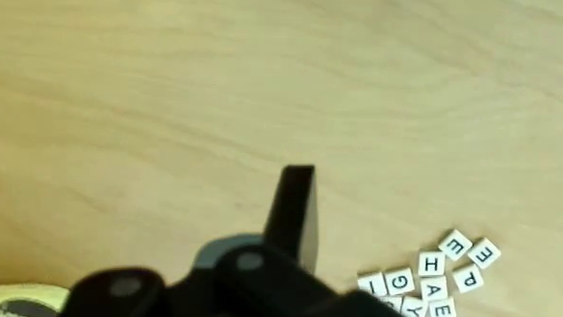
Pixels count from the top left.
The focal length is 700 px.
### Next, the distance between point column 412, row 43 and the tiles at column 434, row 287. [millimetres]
About 188 millimetres.

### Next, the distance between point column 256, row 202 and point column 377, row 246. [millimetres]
About 94 millimetres.

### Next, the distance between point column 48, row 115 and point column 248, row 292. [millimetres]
About 416 millimetres.

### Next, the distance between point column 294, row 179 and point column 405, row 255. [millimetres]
About 386 millimetres.

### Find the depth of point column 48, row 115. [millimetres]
About 496 millimetres.

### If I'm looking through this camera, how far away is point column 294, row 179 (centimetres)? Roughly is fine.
About 15 centimetres.

